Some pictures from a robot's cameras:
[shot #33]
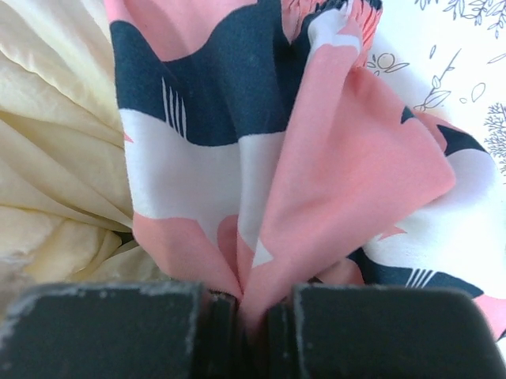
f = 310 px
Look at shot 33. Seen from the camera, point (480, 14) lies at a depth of 13.6 centimeters.
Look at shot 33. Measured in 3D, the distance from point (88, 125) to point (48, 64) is 3.3 centimeters.
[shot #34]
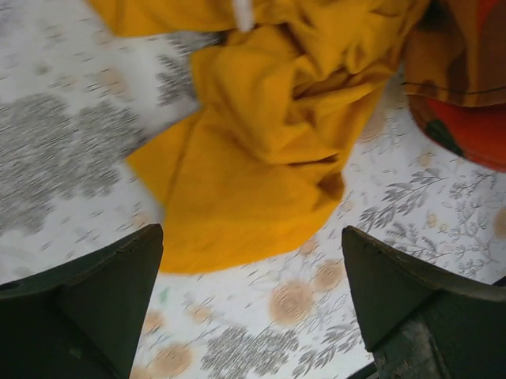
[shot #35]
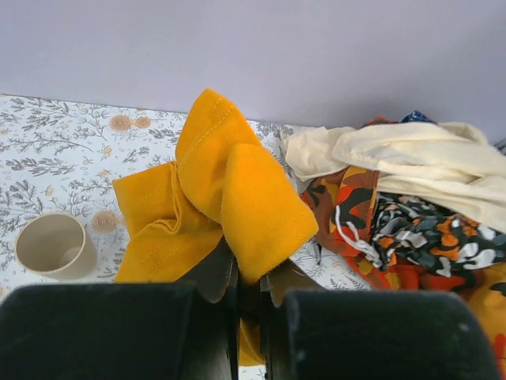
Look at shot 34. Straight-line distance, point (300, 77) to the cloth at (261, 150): 5.4 centimeters.
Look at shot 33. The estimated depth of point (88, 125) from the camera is 15.6 centimeters.
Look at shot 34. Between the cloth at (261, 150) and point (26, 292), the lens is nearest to point (26, 292).
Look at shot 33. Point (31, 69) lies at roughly 14.7 centimeters from the camera.
